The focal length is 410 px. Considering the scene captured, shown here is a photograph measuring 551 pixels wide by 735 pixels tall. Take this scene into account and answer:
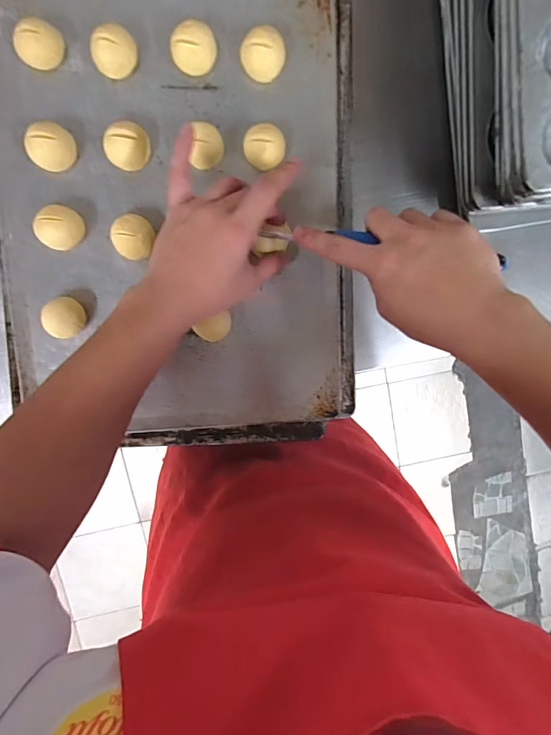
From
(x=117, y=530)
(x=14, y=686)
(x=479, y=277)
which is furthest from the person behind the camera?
(x=117, y=530)

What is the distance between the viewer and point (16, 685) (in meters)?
0.182

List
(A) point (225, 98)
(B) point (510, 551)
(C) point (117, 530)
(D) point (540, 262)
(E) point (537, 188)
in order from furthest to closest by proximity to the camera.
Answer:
(B) point (510, 551)
(C) point (117, 530)
(D) point (540, 262)
(A) point (225, 98)
(E) point (537, 188)

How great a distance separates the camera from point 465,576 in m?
1.552

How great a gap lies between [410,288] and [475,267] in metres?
0.048

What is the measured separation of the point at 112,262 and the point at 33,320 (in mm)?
99

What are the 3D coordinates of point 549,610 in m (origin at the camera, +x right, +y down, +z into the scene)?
(1.140, 1.009, 1.721)

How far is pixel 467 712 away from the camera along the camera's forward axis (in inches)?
5.11

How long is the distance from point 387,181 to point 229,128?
0.191 m

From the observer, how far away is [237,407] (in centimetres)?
45.2

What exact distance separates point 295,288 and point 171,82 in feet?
0.759

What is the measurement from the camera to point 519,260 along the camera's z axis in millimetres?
522

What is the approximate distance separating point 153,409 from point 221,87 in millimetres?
334

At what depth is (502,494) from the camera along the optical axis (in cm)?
151.1

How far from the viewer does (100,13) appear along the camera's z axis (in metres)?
0.390

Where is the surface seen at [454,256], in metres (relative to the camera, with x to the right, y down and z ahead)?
(0.132, -0.082, 0.306)

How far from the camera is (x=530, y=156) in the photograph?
0.329 meters

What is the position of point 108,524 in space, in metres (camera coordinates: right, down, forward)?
(-0.559, 0.525, 1.389)

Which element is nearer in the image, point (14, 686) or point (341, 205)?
point (14, 686)

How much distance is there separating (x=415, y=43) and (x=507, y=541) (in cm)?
164.0

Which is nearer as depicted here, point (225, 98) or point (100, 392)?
point (100, 392)

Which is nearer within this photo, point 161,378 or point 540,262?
point 161,378

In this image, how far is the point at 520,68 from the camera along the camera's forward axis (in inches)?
12.69
